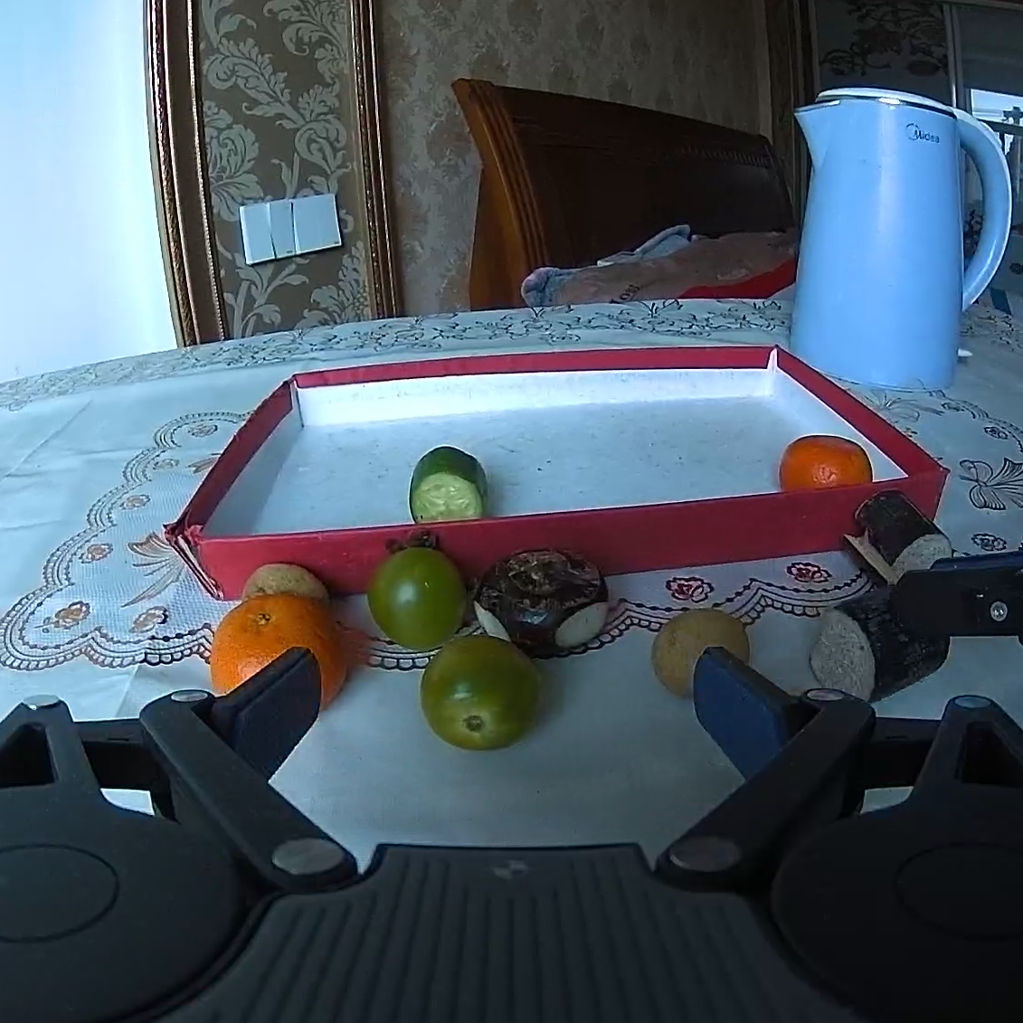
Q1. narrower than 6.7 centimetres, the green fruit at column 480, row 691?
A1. Yes

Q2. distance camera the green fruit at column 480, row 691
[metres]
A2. 0.178 metres

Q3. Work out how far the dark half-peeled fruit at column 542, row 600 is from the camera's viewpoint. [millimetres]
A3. 217 millimetres

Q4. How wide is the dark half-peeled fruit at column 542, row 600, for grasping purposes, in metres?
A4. 0.045 metres

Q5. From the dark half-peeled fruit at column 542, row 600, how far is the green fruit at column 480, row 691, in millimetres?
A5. 47 millimetres

